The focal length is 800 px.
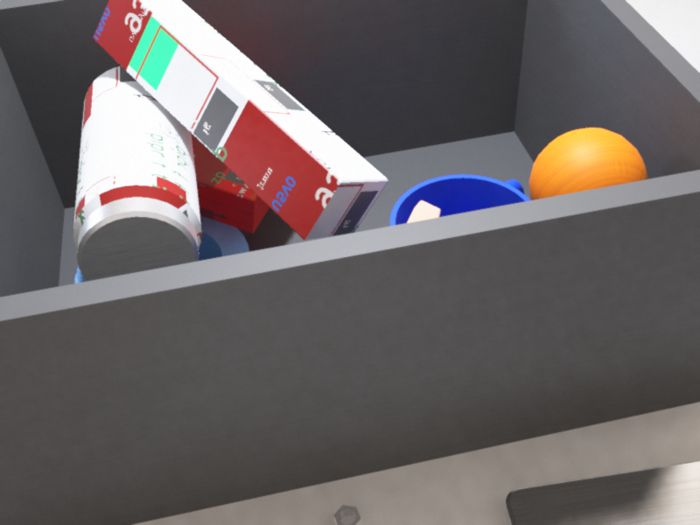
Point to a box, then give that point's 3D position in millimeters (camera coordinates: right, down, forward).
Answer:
(241, 116), at (-57, -77, 422)

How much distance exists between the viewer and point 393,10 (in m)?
0.577

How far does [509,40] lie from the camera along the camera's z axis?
614 millimetres

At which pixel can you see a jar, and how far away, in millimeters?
(133, 183), 394 millimeters

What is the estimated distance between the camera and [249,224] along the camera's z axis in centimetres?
52.5

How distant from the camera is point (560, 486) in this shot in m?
0.427

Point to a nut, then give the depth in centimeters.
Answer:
(347,512), 43.3 centimeters

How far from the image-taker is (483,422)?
44.1 cm

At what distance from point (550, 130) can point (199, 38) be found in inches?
10.84

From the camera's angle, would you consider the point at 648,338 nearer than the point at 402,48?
Yes

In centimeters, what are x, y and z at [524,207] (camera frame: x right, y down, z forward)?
(7.6, -2.4, 35.0)

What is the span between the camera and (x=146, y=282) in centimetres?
33.0

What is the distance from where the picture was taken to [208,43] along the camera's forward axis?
0.458m

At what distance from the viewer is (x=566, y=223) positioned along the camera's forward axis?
34.8cm

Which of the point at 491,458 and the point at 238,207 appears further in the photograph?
the point at 238,207

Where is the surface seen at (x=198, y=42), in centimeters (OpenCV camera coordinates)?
(-8.5, -12.3, 44.9)

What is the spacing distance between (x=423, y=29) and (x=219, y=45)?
0.188 meters

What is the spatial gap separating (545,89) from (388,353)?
29.8 centimetres

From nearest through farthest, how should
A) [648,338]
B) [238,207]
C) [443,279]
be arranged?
[443,279] < [648,338] < [238,207]

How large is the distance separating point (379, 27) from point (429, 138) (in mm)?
113
